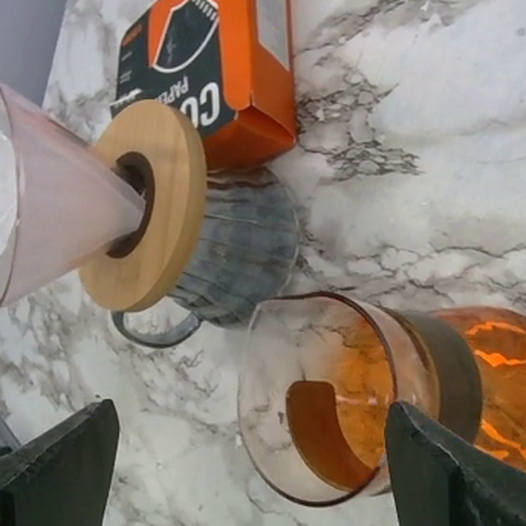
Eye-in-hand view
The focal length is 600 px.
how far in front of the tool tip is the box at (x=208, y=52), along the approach roughly 30.5 cm
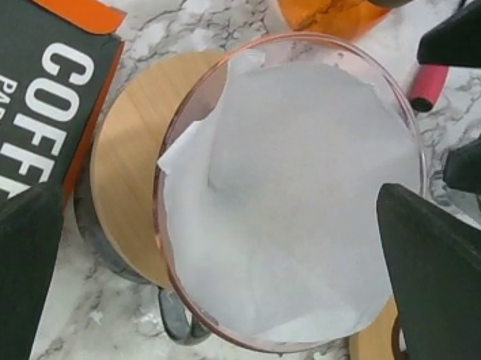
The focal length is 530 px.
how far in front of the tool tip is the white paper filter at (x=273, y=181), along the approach roughly 2.4 cm
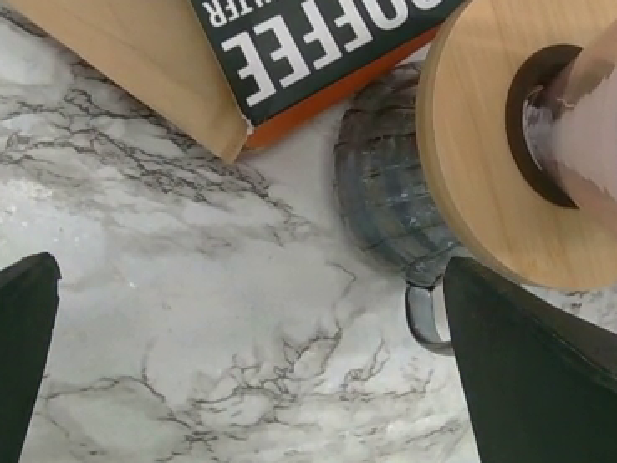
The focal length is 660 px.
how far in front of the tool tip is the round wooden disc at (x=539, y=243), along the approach roughly 5.2 cm
